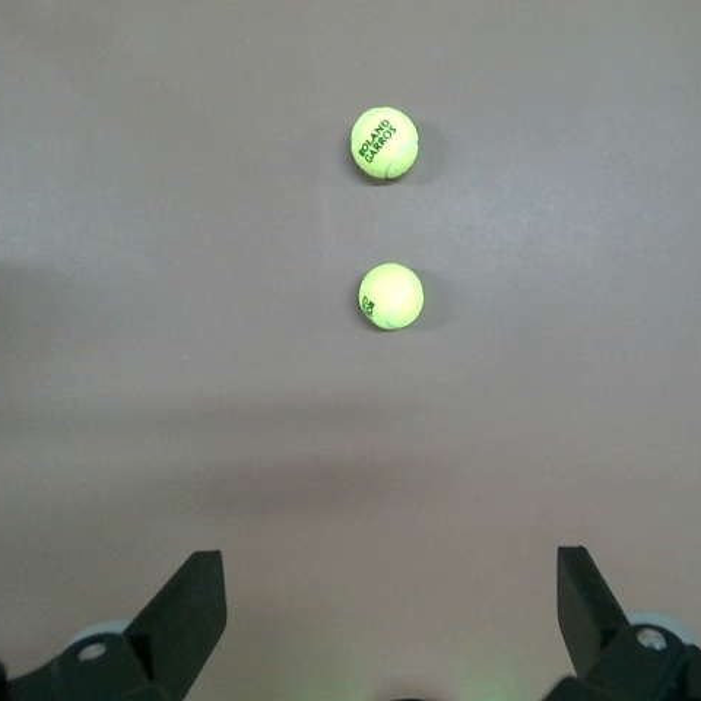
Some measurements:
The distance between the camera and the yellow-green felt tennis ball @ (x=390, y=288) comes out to fifty-seven centimetres.
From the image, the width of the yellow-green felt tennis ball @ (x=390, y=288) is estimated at six centimetres.
